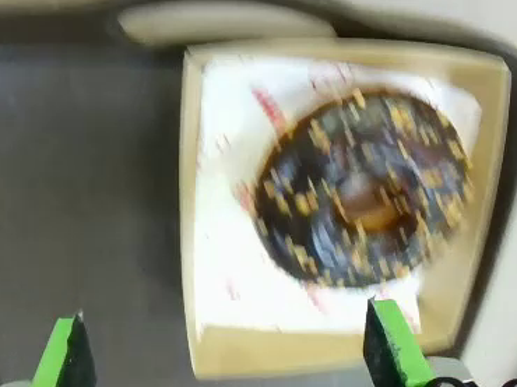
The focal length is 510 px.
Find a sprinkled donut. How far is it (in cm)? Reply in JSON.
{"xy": [362, 186], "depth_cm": 19.3}
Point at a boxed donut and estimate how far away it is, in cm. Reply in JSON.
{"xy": [329, 190], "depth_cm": 19.3}
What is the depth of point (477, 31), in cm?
22.0
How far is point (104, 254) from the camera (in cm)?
23.3
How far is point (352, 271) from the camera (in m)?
0.205
